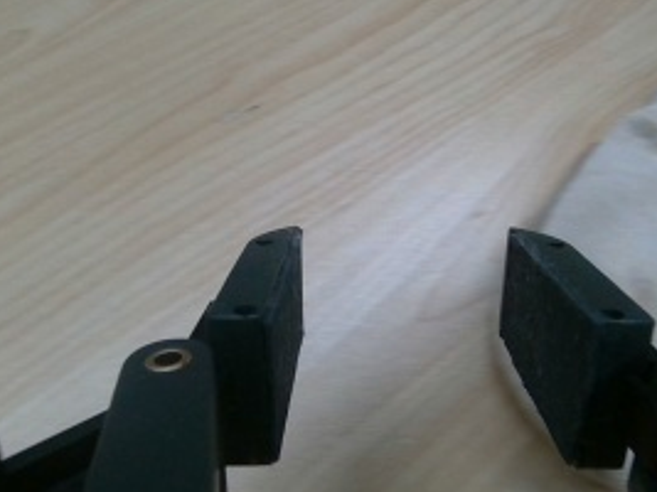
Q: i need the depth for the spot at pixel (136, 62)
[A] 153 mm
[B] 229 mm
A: B
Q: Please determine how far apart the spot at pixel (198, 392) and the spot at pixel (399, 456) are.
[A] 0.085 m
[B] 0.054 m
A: A
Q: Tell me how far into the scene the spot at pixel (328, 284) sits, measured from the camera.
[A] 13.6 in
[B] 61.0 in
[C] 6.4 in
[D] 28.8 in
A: C
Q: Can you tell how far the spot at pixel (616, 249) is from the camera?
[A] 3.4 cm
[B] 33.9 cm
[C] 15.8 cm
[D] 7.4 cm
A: C
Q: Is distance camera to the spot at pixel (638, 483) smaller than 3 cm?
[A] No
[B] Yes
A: A
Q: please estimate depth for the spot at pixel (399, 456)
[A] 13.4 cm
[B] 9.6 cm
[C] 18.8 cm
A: A
